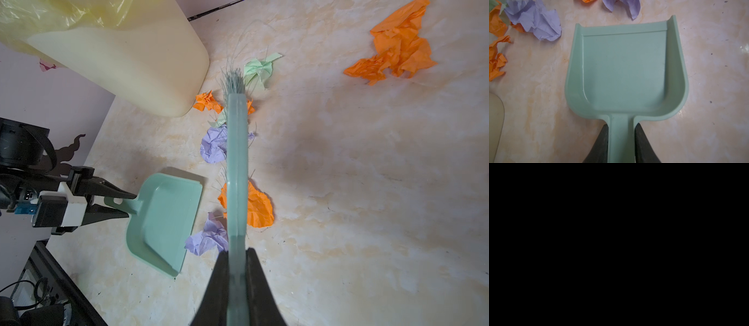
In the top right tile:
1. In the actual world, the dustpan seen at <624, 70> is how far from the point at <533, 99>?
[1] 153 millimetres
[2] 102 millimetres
1
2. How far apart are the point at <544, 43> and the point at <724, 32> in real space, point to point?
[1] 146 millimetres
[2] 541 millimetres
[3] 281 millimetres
3
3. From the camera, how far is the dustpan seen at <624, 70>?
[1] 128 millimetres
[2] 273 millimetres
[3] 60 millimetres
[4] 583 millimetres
1
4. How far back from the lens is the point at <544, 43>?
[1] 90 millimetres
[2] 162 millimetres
2
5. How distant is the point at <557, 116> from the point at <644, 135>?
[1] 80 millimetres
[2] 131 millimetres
2
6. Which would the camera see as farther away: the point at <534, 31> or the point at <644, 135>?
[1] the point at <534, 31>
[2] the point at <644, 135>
1
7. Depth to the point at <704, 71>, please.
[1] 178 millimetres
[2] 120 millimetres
2
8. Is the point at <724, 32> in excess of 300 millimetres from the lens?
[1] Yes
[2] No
2
